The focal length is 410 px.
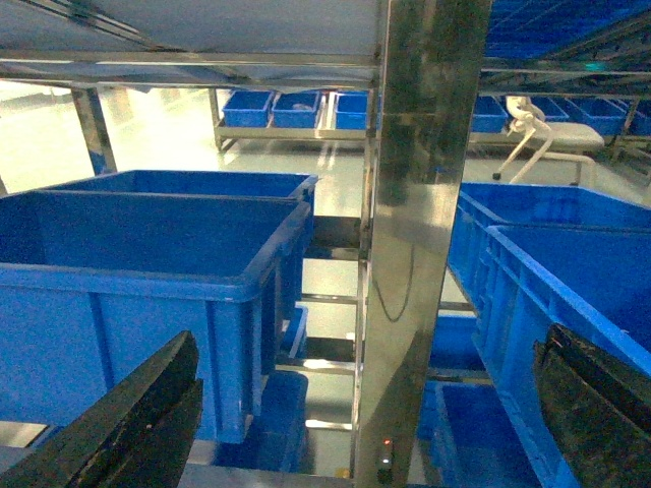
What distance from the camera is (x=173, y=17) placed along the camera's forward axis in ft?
0.91

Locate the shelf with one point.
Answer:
(421, 154)

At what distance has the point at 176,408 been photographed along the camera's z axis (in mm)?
88

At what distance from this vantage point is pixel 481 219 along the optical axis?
2.206 feet

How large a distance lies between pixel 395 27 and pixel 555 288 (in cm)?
28.0

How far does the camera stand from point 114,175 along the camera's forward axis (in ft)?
3.09

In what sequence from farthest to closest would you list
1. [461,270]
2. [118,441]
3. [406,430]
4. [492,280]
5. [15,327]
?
[461,270] → [492,280] → [15,327] → [406,430] → [118,441]

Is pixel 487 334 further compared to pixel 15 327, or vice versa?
pixel 487 334

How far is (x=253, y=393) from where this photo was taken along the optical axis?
0.40 metres

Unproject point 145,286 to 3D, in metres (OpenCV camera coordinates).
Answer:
(-0.148, 0.026, 0.326)

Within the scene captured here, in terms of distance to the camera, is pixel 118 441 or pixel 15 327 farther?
pixel 15 327

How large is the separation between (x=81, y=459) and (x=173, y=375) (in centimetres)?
2.4

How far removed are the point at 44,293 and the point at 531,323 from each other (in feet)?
1.48

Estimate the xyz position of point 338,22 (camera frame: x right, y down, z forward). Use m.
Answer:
(0.004, -0.159, 0.281)

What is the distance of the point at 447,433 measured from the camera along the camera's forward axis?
815mm

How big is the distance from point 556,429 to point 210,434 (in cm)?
35.7

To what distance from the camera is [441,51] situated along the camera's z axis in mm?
158

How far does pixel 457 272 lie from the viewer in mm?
808
